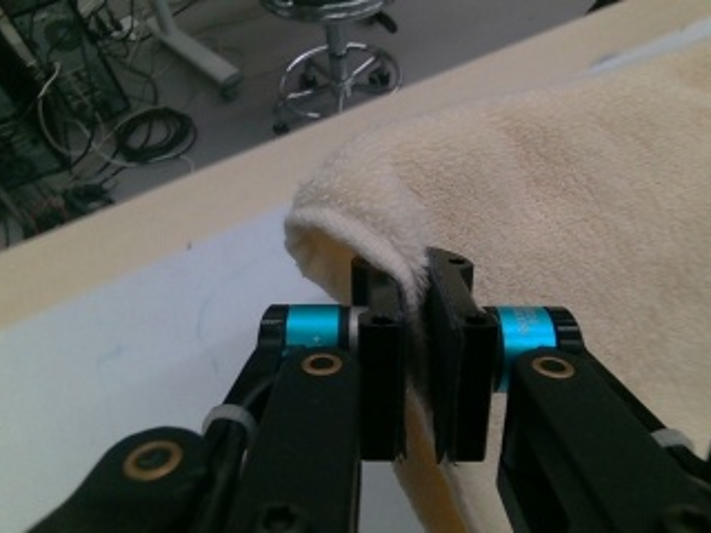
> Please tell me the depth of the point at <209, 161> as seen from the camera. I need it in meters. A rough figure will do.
1.28 m from the camera.
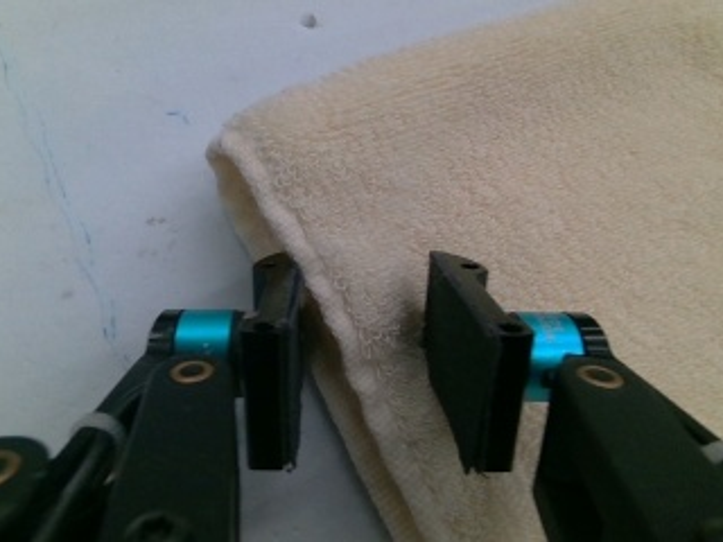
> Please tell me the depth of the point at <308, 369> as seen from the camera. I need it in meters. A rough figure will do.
0.09 m from the camera.
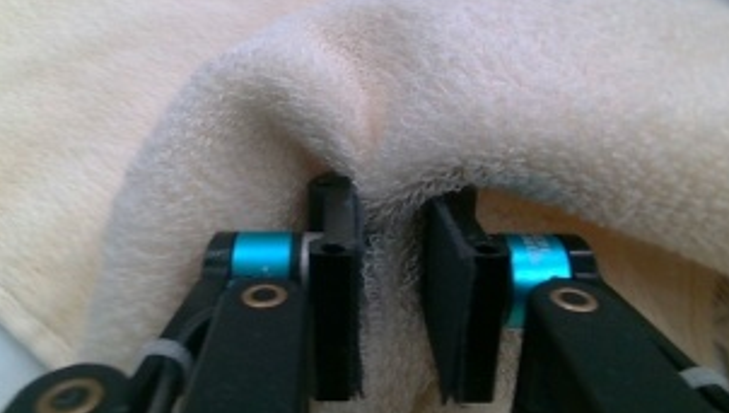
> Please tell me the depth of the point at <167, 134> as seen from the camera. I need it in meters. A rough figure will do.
0.10 m from the camera.
